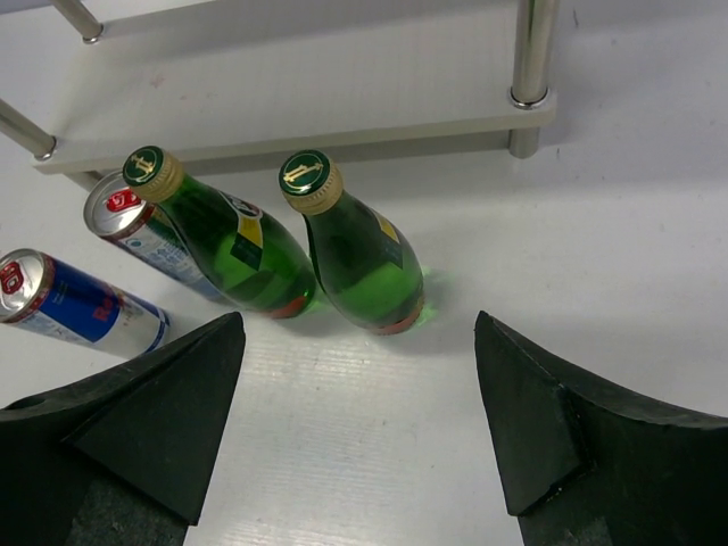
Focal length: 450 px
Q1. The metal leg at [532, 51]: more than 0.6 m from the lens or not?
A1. no

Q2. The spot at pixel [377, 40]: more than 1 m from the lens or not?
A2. no

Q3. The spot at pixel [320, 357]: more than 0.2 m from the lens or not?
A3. yes

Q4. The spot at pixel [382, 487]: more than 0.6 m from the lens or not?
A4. no

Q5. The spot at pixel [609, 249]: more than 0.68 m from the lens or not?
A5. no

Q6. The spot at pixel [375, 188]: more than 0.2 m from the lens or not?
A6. yes

